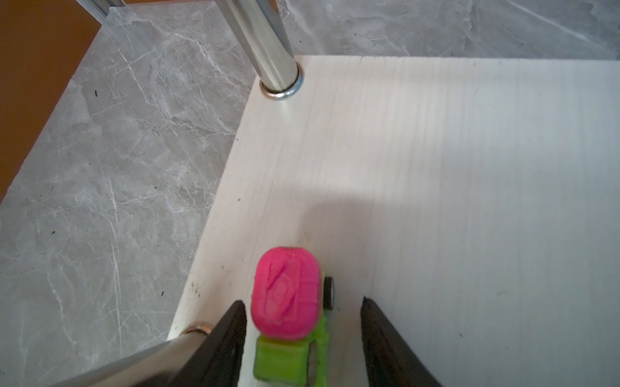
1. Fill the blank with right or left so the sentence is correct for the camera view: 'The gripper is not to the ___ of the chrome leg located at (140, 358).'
Left
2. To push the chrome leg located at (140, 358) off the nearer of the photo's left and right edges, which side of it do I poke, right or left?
Right
